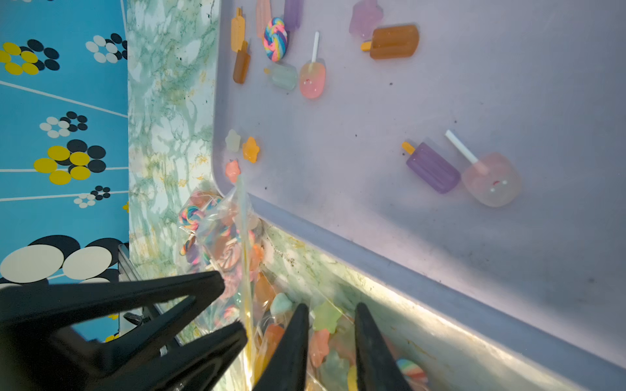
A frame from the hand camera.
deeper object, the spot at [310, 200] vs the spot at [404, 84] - the spot at [310, 200]
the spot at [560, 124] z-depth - 9.2 cm
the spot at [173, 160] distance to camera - 32.7 cm
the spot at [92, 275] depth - 52.7 cm
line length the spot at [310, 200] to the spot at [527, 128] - 12.9 cm
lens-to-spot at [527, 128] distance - 9.8 cm
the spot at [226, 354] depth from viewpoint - 10.2 cm
